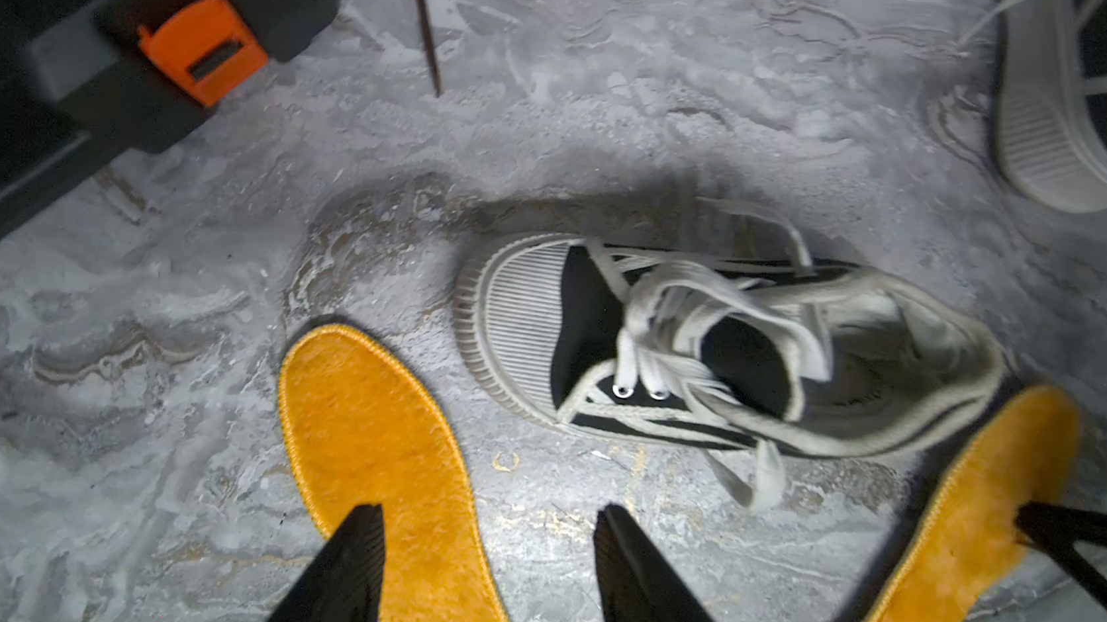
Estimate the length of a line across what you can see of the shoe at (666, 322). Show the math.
Real span ≈ 21.2 cm
Edge pixels: (481, 249), (950, 434)
Span in the image = √((950 − 481)² + (434 − 249)²) = 504 px
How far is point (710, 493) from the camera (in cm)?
24.9
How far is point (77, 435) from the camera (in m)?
0.214
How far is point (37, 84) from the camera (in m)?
0.153
